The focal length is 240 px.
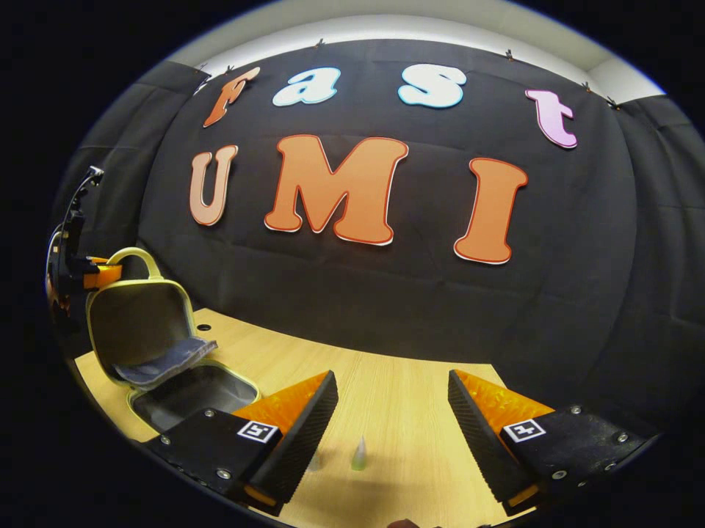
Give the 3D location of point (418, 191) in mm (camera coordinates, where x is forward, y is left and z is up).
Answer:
(505, -147, 190)

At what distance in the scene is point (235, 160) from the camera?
23.86 inches

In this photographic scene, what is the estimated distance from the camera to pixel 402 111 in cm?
46.7

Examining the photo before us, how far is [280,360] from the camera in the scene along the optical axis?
0.57 m

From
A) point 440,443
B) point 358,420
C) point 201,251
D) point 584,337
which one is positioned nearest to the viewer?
point 440,443

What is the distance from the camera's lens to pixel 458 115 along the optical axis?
1.418ft

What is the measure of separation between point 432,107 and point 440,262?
0.46 m

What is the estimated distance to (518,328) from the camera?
51.2cm

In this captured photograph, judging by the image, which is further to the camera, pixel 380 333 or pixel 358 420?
pixel 380 333

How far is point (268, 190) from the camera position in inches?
23.49

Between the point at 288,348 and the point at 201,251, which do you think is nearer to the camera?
the point at 288,348

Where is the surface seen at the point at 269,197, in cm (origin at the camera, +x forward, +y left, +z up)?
(60.0, 23.2, 20.5)

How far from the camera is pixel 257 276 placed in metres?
0.68

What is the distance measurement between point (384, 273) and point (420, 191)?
0.788ft

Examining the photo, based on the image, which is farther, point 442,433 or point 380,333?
point 380,333

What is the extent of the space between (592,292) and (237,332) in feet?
3.69

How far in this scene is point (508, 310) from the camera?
1.677 ft

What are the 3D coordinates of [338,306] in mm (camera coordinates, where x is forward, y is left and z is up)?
(629, 39, -128)

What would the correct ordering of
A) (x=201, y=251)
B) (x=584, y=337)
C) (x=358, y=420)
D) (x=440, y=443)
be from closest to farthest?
(x=440, y=443) < (x=358, y=420) < (x=584, y=337) < (x=201, y=251)

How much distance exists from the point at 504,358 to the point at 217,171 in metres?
1.12

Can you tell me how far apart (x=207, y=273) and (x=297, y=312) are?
0.39 meters

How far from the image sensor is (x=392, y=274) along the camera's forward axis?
0.57 meters

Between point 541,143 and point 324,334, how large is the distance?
2.855 ft
